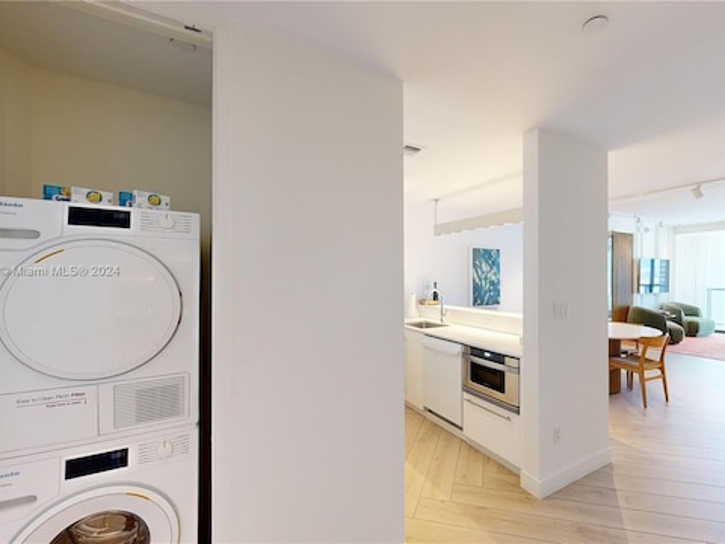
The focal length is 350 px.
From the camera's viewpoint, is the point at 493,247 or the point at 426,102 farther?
the point at 493,247

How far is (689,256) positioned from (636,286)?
228 cm

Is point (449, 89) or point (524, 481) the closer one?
point (449, 89)

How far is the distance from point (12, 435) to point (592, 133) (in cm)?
325

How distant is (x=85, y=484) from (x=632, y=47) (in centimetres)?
270

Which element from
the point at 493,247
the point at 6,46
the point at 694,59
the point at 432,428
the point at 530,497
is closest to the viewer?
the point at 694,59

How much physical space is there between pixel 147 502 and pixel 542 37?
236 centimetres

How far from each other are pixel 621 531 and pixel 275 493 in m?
1.94

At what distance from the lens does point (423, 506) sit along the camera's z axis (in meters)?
2.21

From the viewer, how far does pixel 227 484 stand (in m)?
1.45

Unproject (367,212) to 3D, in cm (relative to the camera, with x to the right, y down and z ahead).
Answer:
(4, -28, 168)

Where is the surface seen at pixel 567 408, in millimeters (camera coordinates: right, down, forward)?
(1450, 961, 2298)

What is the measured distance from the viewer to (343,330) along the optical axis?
1.63m

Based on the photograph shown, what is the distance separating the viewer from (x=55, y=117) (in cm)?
203

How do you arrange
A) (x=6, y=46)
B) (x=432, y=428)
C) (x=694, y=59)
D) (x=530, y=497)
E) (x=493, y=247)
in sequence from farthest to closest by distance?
1. (x=493, y=247)
2. (x=432, y=428)
3. (x=530, y=497)
4. (x=6, y=46)
5. (x=694, y=59)

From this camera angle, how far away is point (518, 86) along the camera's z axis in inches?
68.7

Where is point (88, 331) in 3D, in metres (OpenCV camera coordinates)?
(-0.94, 0.21, 1.39)

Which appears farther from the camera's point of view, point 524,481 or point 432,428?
point 432,428

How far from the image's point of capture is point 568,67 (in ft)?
5.10

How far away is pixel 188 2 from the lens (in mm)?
1407

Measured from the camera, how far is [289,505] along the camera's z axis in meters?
1.53

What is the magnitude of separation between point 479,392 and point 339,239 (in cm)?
197

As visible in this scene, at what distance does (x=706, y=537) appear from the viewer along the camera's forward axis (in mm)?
1704
